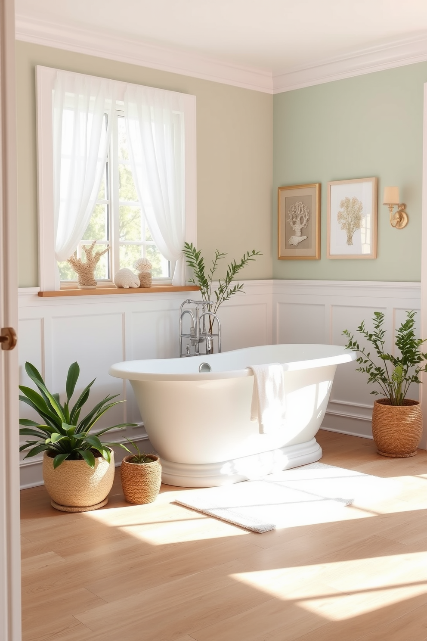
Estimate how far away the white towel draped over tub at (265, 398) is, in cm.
377.3
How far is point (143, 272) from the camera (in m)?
4.54
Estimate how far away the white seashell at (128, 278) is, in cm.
441.8
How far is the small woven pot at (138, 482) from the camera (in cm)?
359.8
